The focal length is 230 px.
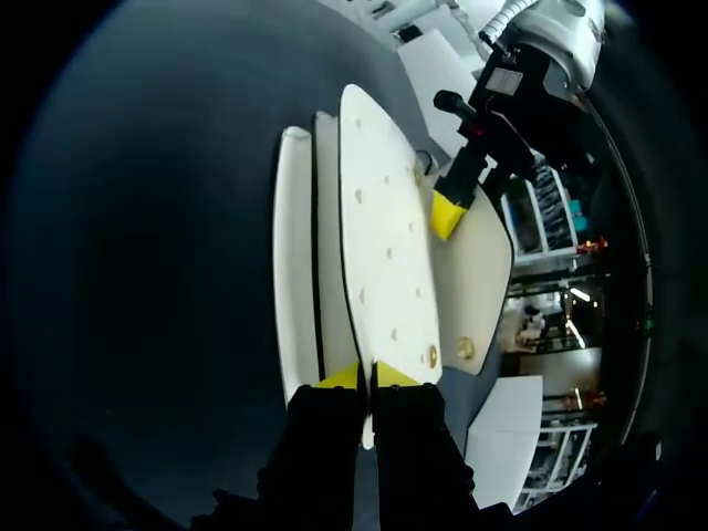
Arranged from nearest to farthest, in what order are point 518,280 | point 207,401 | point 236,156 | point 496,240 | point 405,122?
1. point 207,401
2. point 236,156
3. point 496,240
4. point 405,122
5. point 518,280

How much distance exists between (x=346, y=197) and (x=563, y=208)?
266.6cm

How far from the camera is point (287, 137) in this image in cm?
14.5

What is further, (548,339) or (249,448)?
(548,339)

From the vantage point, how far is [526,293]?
2.115 m

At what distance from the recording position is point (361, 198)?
11.4cm

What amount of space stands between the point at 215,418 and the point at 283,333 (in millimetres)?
67

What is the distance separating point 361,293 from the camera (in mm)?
104

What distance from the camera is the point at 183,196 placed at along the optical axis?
3.63 inches

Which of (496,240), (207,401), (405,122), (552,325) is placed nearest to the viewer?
(207,401)

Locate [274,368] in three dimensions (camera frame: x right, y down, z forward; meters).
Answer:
(-0.053, 0.055, 0.123)

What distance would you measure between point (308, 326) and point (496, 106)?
7.98 inches

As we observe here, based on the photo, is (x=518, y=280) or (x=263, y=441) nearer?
(x=263, y=441)

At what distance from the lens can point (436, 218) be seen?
0.193m

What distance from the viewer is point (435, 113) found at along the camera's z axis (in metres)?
0.379

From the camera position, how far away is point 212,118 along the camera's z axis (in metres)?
0.103

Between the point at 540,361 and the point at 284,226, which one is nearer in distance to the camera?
the point at 284,226

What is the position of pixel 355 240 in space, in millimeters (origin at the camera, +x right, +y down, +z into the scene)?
(-5, -16, 107)

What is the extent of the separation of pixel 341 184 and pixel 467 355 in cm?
16.6

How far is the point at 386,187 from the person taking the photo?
0.455 ft

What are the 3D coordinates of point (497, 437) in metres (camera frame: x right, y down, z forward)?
(0.245, 0.304, 0.311)

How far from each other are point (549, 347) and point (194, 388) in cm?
370.8

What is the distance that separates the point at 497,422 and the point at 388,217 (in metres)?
0.460
